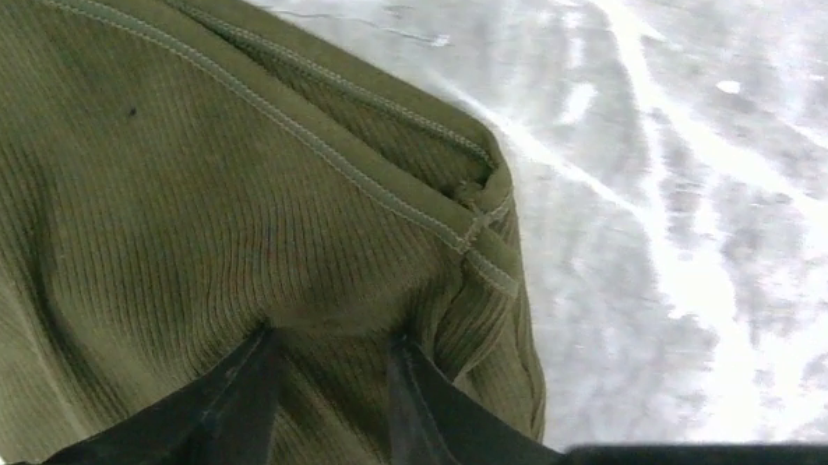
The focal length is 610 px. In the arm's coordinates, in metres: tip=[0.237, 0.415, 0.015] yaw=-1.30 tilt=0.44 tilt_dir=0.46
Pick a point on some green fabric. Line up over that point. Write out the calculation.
Green fabric: at (87, 173)
Where the gripper would land: (328, 345)
Offset right in the image ~ -0.053 m
Offset up in the image ~ 0.043 m
Image right, in the arm's axes = (cos(yaw), sin(yaw)) = (cos(-1.30), sin(-1.30)) = (0.267, -0.964)
Image up, in the arm's axes = (-sin(yaw), cos(yaw)) = (0.964, 0.267)
Move = offset right * image right + offset up * image up = -0.053 * (0.267, -0.964) + 0.043 * (0.964, 0.267) = (0.027, 0.063) m
New position = tip + move = (0.237, 0.415) + (0.027, 0.063) = (0.264, 0.478) m
Length of the move = sqrt(0.027**2 + 0.063**2) = 0.069 m
Lined up already (within 0.02 m)? 0.069 >= 0.02, so no
